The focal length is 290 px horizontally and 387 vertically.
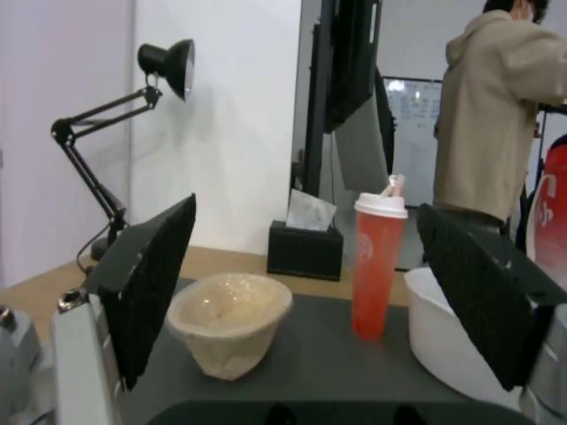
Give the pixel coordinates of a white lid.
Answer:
(381,205)

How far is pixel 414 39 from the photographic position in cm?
263.1

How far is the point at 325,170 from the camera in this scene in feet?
9.325

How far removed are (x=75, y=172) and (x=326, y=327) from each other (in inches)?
34.30

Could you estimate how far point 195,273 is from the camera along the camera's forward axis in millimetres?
716

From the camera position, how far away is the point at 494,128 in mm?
1212

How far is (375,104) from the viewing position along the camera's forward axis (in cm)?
177.0

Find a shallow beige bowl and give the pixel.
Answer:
(230, 322)

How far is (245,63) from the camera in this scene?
35.43 inches

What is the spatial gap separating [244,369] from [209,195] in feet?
2.035

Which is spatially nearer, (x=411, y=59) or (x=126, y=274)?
(x=126, y=274)

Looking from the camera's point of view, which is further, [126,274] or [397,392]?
[397,392]

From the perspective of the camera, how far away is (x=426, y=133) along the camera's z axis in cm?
267.0

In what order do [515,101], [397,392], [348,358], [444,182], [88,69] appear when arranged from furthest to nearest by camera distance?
[444,182]
[515,101]
[88,69]
[348,358]
[397,392]

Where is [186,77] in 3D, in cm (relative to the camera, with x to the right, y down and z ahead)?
(-25.2, -27.0, 75.4)

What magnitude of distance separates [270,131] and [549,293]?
2.858 ft

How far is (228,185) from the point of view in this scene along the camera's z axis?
927mm

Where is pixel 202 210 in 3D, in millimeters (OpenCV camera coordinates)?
(-260, -7, 935)

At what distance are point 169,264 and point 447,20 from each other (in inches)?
126.94
